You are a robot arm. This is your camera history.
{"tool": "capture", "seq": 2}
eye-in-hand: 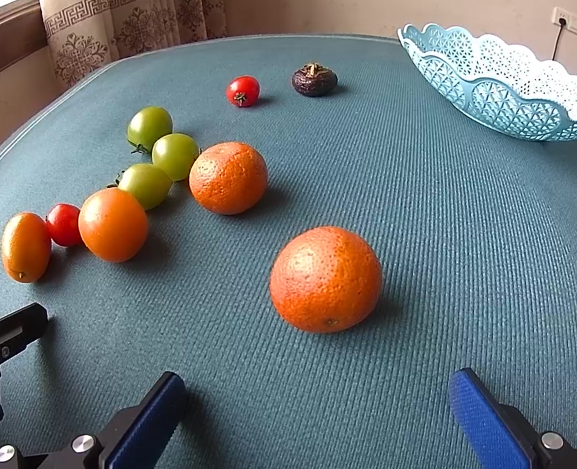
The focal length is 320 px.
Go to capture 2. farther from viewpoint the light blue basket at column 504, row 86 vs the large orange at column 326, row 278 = The light blue basket
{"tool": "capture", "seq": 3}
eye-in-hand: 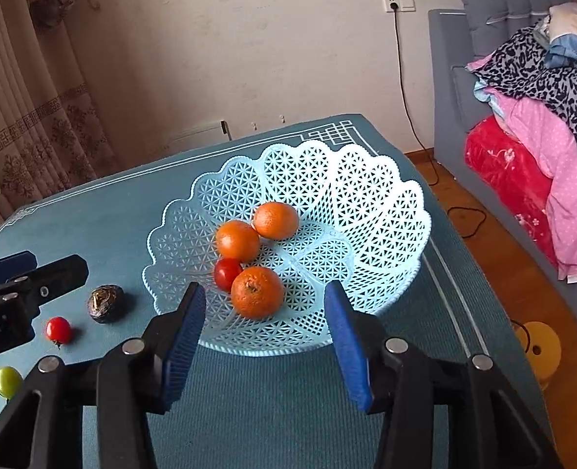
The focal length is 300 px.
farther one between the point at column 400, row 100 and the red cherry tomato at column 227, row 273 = The point at column 400, row 100
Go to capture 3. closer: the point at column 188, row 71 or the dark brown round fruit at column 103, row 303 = The dark brown round fruit at column 103, row 303
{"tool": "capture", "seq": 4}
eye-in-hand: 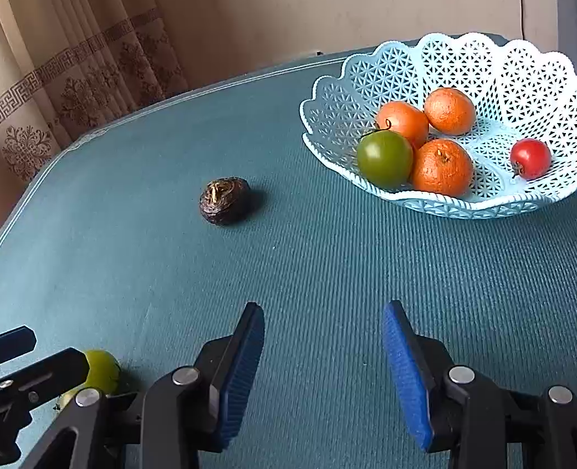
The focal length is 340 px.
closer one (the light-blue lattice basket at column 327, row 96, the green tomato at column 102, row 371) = The green tomato
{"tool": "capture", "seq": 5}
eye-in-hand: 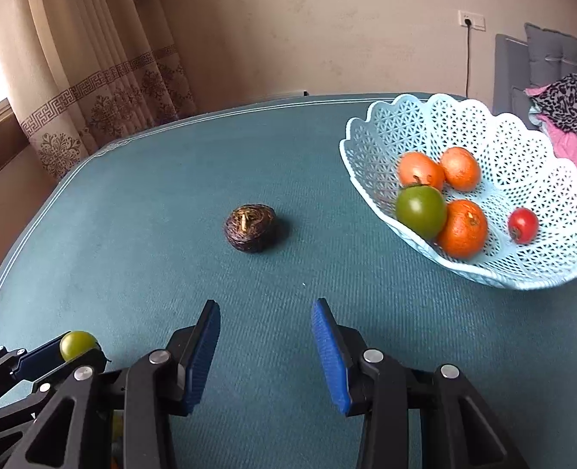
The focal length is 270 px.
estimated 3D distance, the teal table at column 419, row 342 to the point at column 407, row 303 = 2.6 centimetres
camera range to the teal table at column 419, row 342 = 13.1 centimetres
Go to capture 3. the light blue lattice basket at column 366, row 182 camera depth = 26.6 centimetres
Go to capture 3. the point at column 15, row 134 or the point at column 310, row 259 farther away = The point at column 15, row 134
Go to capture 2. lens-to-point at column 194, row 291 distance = 14.0 centimetres
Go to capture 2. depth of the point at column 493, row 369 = 10.0 centimetres
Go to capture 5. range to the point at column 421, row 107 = 21.9 centimetres
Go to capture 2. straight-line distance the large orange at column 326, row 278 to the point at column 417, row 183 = 11.0 centimetres
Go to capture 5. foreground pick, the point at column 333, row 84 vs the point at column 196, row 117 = The point at column 196, row 117
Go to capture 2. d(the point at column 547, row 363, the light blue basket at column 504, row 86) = 16.5 centimetres
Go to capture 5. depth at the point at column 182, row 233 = 22.6 centimetres
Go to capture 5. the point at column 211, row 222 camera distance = 22.8 centimetres
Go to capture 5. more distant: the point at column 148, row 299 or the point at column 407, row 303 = The point at column 148, row 299
